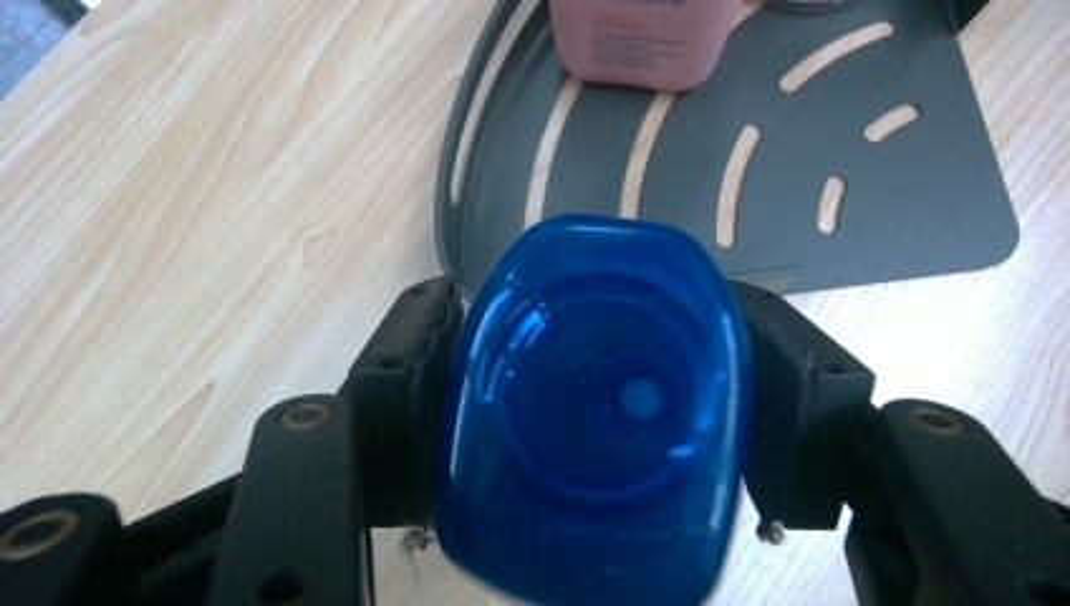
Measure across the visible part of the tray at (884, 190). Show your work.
Physical size ≈ 22.1 cm
Edge pixels: (442, 146), (993, 146)
Size in the image = 993 - 442 = 551 px
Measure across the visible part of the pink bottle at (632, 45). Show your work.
Physical size ≈ 6.4 cm
Edge pixels: (556, 45), (723, 45)
Size in the image = 723 - 556 = 167 px
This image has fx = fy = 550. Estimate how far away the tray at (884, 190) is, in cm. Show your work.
Depth = focal length * physical size / size in the image = 550 * 22.1 / 551 = 22.1 cm
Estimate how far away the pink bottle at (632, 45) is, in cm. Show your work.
Depth = focal length * physical size / size in the image = 550 * 6.4 / 167 = 21.1 cm
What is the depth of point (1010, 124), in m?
0.223
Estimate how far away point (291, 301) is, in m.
0.241
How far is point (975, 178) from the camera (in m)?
0.219
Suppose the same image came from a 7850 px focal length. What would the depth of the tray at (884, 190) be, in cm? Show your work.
Depth = focal length * physical size / size in the image = 7850 * 22.1 / 551 = 314.9 cm
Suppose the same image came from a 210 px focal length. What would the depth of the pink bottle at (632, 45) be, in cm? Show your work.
Depth = focal length * physical size / size in the image = 210 * 6.4 / 167 = 8.0 cm
